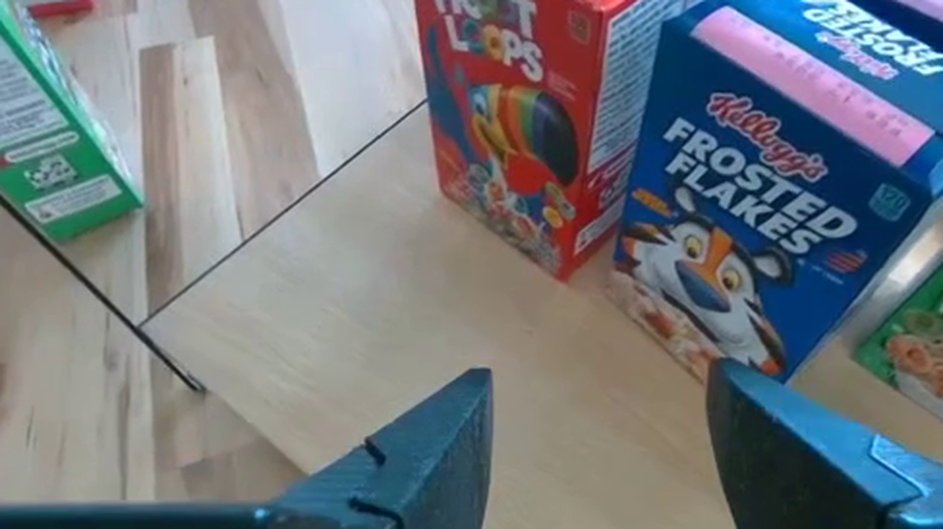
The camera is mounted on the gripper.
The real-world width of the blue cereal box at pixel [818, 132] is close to 7.1 cm.
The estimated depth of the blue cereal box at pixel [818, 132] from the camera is 13.1 cm.
